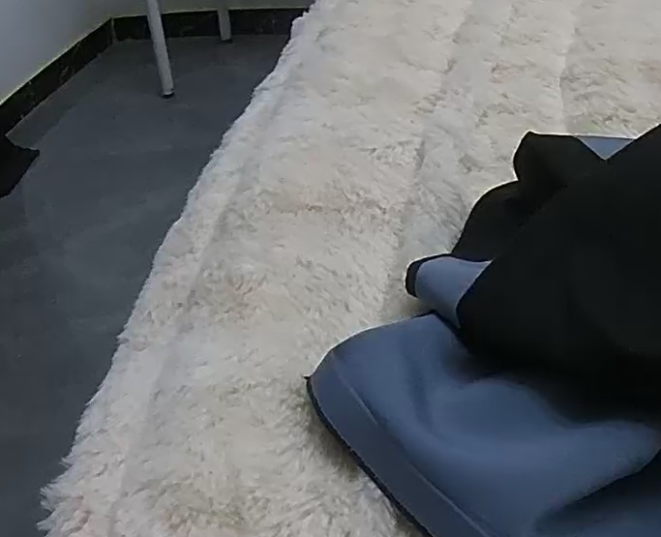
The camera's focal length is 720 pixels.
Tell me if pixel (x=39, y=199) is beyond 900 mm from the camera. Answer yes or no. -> Yes
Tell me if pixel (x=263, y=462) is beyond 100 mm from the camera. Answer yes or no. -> Yes
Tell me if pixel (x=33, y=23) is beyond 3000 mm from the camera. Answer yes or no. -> No
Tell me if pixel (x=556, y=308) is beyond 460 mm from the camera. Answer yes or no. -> No
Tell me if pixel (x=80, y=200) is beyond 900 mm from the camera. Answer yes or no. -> Yes
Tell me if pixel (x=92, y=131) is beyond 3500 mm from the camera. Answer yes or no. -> No
